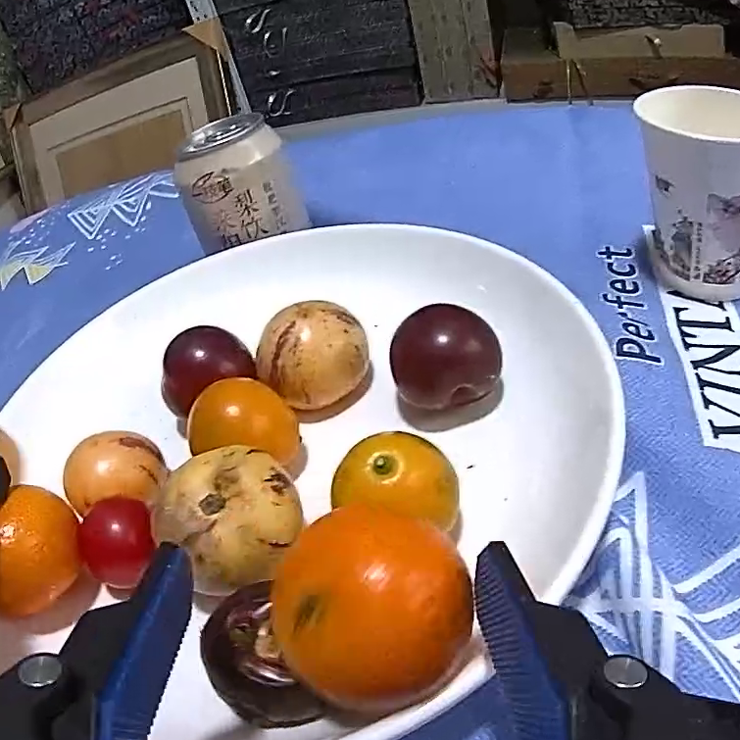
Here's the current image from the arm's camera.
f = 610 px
Hit the paper cup sideways toward the nearest side edge of the frame. Which way is that, right or left?
right
If the image's left-right axis were kept as is, which side of the paper cup would the dark brown fruit seen at column 248, row 662 be on: right or left?
left
To set a sponge in the same half of the image as the dark brown fruit seen at column 248, row 662, should the robot put it in the left or right half?
left
Want the white plate seen at column 536, row 360 farther from the image centre? Push it from which side, left or right?
left
